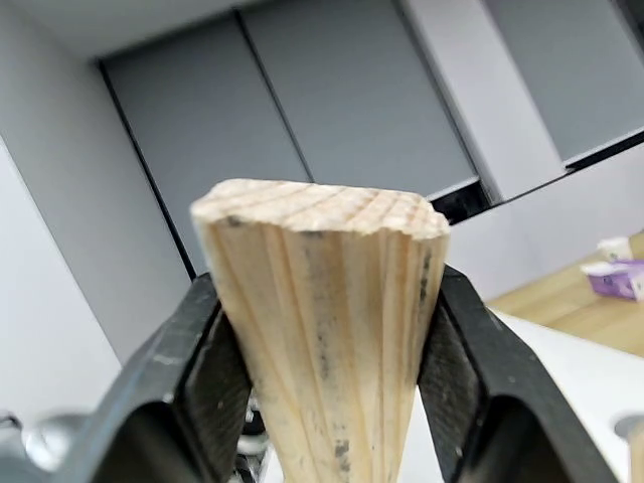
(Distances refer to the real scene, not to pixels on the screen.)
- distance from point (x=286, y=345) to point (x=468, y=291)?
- Looks like 42 millimetres.
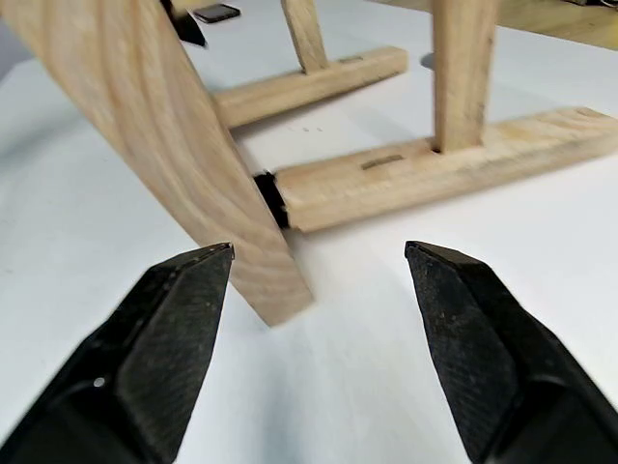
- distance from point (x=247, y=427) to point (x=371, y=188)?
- Looks like 124 millimetres.
